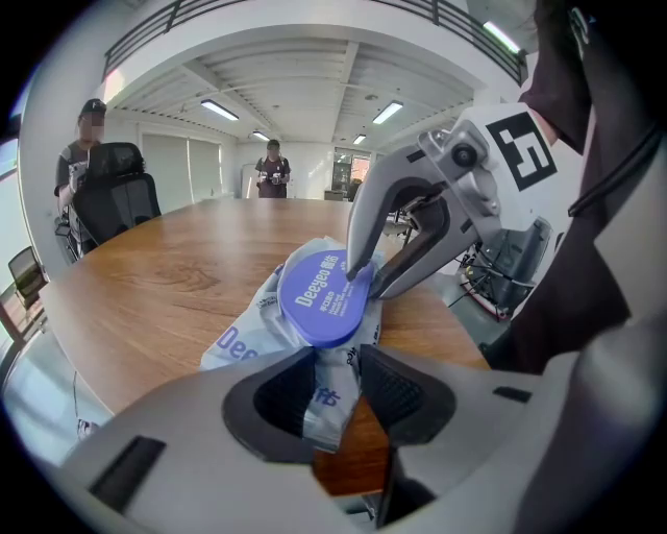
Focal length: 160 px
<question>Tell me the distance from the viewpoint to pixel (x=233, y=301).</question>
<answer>From where the picture was taken, pixel (x=233, y=301) is about 15.0 cm away.</answer>
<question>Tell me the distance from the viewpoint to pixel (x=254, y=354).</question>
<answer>From where the picture was taken, pixel (x=254, y=354) is about 10.1 cm away.</answer>
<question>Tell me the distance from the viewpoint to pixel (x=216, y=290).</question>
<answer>From where the picture was taken, pixel (x=216, y=290) is about 16.1 cm away.</answer>
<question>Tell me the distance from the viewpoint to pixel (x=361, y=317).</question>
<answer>From where the picture was taken, pixel (x=361, y=317) is about 11.2 cm away.</answer>
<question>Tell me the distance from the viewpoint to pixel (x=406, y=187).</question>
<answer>From where the picture was taken, pixel (x=406, y=187) is about 10.8 cm away.</answer>
